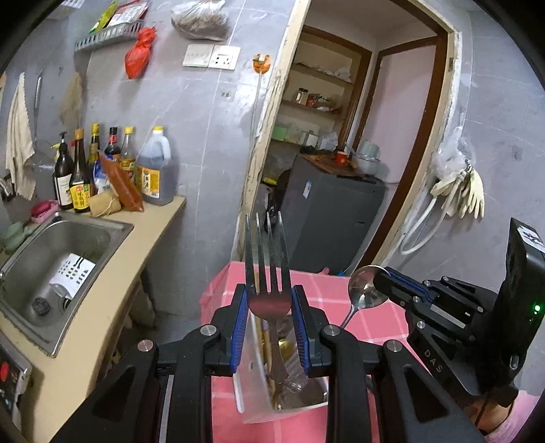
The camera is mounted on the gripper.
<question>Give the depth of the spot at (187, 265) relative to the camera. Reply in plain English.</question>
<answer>I'd estimate 87.9 cm.</answer>
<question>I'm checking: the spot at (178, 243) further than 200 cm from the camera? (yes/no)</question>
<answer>no</answer>
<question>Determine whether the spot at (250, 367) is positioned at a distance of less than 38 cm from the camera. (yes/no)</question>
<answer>yes</answer>
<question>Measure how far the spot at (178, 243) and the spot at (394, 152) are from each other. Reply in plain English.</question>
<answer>It's about 136.5 cm.</answer>
